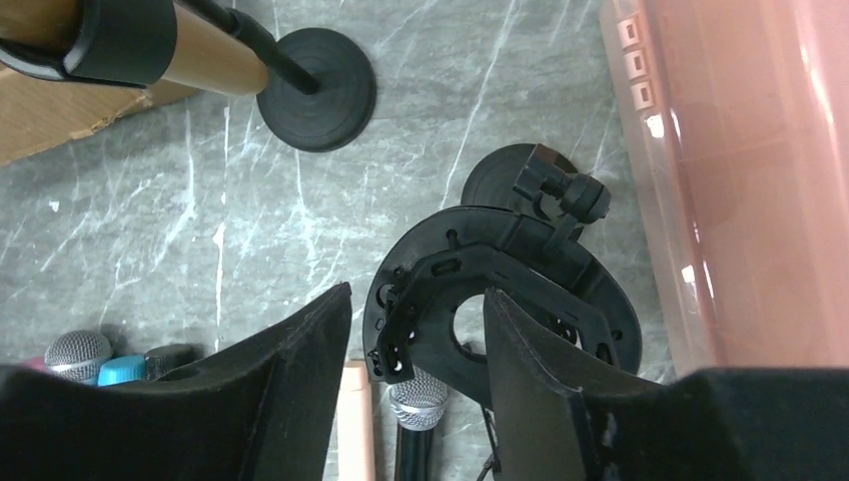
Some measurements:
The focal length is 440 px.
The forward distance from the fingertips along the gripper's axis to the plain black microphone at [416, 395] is five centimetres.
